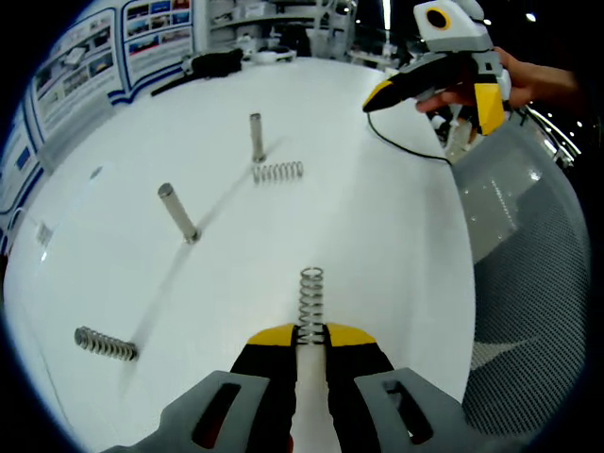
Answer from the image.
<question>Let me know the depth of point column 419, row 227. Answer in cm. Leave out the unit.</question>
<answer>17.9</answer>
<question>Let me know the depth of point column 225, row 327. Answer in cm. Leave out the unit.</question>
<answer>11.6</answer>
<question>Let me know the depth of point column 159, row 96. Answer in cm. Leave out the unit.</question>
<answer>47.0</answer>
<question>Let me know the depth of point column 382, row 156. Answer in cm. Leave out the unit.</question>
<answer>25.0</answer>
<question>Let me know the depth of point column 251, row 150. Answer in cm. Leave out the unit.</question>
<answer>23.2</answer>
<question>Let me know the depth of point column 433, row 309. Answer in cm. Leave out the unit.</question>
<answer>13.1</answer>
